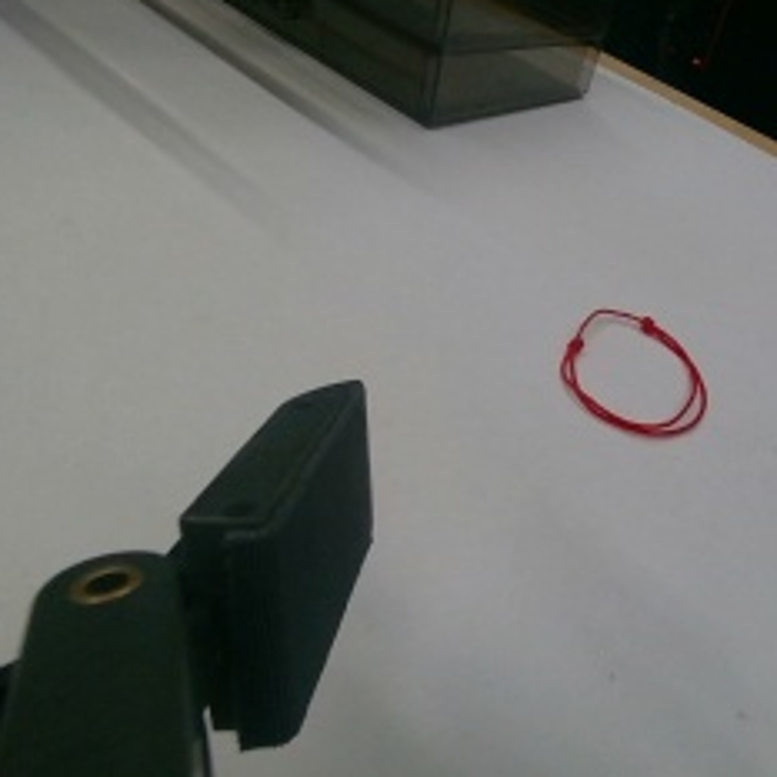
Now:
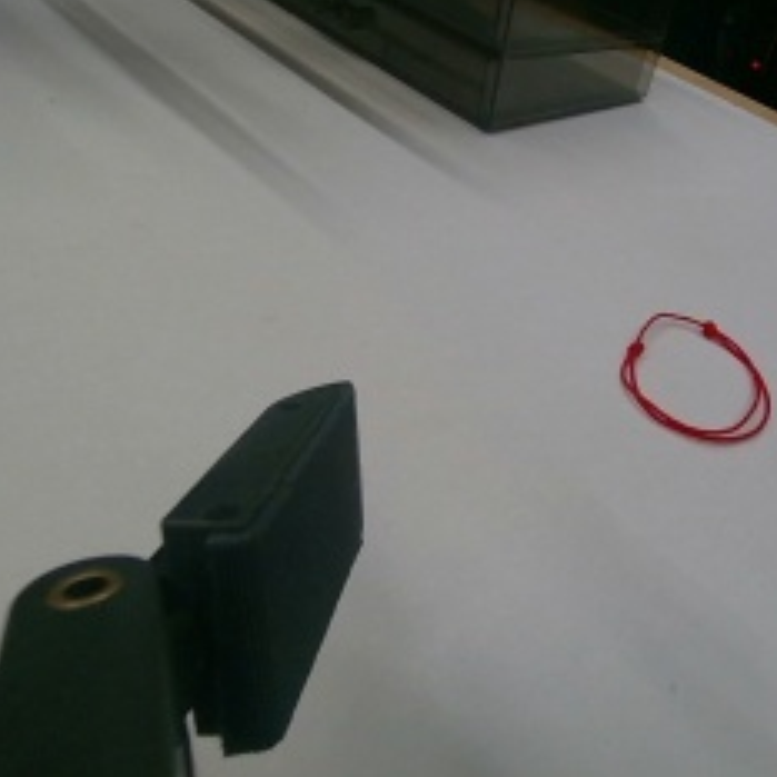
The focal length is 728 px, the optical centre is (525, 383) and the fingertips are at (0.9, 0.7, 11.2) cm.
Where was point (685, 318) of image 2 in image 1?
[625, 314]
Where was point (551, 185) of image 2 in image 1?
[493, 181]
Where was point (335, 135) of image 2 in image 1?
[272, 128]
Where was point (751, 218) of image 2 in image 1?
[690, 216]
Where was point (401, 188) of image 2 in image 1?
[341, 184]
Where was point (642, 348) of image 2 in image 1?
[582, 344]
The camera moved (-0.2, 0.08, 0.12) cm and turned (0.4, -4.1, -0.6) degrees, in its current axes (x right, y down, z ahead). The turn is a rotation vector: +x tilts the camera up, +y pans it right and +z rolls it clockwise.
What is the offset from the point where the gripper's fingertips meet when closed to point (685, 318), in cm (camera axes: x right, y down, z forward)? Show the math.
Same point in image 1: (625, 314)
Lens distortion: small
Without the rotation = (625, 314) rotated by (-0.4, 4.1, 0.6) degrees = (679, 320)
Shift in x = 679 − 685 = -6 px, too small to triangulate
Depth ≈ 26.1 cm
Right of the camera = (x − centre x) × depth ÷ focal length = (685 − 525) × 26.1 ÷ 728 = 5.7 cm
Down from the camera = (y − centre y) × depth ÷ focal length = (318 − 383) × 26.1 ÷ 728 = -2.3 cm
From the fingertips = (right, down, depth) − fingertips = (5.7, -2.3, 26.1) − (0.9, 0.7, 11.2) = (4.8, -3.0, 14.9) cm
Between the fingers? no
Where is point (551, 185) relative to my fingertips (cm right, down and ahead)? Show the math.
Same point in image 1: (493, 181)
Lens distortion: small
Without the rotation = (493, 181) rotated by (-0.4, 4.1, 0.6) degrees = (547, 187)
Shift in x = 547 − 551 = -4 px, too small to triangulate
Depth ≈ 32.1 cm
Right of the camera = (x − centre x) × depth ÷ focal length = (551 − 525) × 32.1 ÷ 728 = 1.1 cm
Down from the camera = (y − centre y) × depth ÷ focal length = (185 − 383) × 32.1 ÷ 728 = -8.7 cm
From the fingertips = (right, down, depth) − fingertips = (1.1, -8.7, 32.1) − (0.9, 0.7, 11.2) = (0.2, -9.4, 20.9) cm
Between the fingers? no
